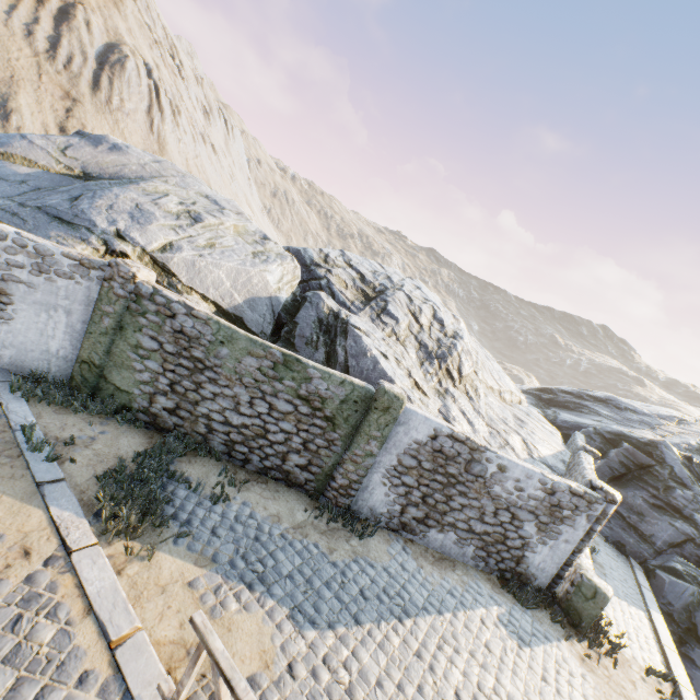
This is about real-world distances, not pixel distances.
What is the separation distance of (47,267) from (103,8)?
40.7 m

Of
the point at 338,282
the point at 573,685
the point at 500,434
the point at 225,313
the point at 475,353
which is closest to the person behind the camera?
the point at 573,685

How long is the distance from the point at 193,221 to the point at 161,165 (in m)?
4.98

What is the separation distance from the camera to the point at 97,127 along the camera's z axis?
25.2 metres

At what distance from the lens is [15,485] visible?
5379 millimetres

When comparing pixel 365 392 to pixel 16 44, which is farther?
pixel 16 44

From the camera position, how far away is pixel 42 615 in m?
4.10

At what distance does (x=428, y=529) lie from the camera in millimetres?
8562

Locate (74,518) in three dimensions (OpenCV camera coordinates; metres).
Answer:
(-4.13, 2.54, 5.25)

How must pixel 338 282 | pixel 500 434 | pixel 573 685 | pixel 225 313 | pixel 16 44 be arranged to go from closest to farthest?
pixel 573 685, pixel 225 313, pixel 500 434, pixel 338 282, pixel 16 44

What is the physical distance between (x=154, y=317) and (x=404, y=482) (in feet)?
22.1

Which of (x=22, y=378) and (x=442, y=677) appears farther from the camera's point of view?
(x=22, y=378)

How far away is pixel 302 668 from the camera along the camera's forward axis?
4844 millimetres

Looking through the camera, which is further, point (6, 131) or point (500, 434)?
point (6, 131)

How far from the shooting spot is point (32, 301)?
7.29 m

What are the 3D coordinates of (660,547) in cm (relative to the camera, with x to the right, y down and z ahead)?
(1201, 765, 1355)

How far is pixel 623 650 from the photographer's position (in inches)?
334

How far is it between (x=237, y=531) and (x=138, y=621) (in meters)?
2.16

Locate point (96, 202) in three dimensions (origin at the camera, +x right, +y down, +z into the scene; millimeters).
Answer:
(-6607, -3839, 9133)

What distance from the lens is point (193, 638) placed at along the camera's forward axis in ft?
15.0

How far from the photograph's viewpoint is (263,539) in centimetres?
658

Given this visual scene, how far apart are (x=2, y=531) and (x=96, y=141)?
42.5ft

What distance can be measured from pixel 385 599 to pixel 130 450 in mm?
5811
